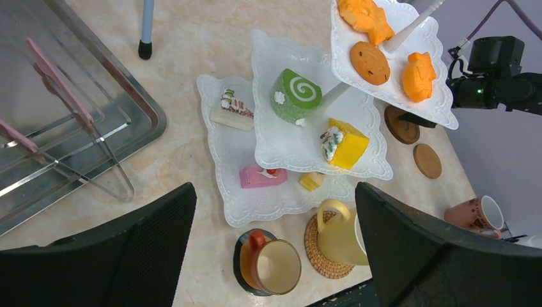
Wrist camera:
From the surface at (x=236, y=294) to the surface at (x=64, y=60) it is 39cm.
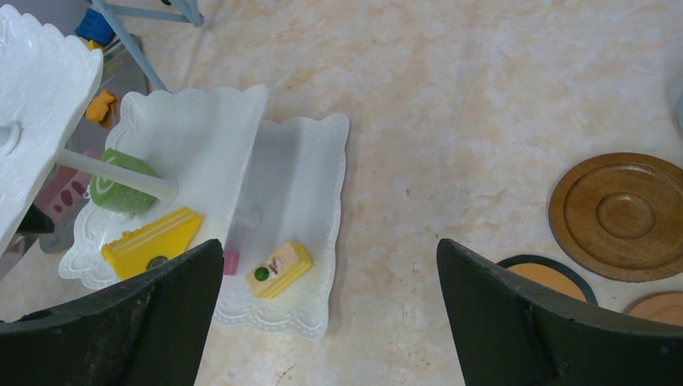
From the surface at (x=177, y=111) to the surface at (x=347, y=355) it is 29cm.
